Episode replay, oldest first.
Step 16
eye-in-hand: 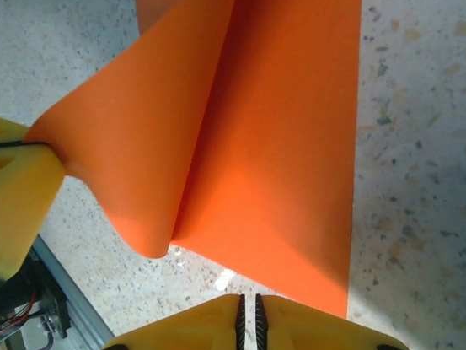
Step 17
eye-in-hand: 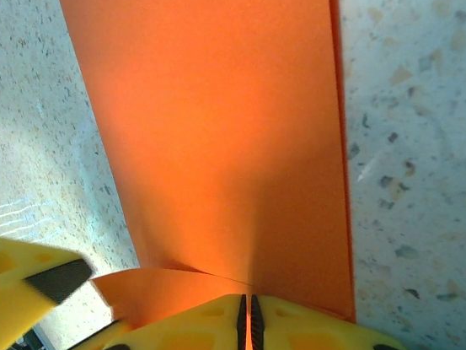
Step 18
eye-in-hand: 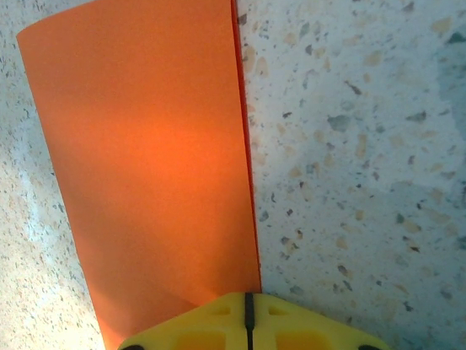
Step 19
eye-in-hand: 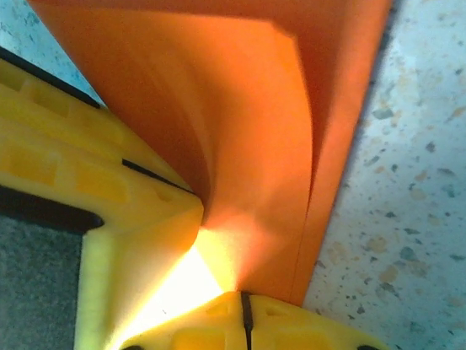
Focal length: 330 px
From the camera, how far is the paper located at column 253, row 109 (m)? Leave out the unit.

0.068

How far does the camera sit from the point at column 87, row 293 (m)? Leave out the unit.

0.052

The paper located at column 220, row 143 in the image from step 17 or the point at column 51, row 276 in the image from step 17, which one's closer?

paper located at column 220, row 143 in the image from step 17

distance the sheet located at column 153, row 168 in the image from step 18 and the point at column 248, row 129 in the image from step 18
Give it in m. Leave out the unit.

0.039

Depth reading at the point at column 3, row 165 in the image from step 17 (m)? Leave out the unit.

0.287

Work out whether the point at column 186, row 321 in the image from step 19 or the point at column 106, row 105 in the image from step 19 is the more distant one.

point at column 106, row 105 in the image from step 19

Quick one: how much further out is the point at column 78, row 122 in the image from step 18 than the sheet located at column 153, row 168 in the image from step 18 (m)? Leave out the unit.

0.021

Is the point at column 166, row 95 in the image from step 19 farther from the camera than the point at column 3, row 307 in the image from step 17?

No

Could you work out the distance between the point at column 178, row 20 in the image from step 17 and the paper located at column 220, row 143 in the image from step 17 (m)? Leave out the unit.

0.032

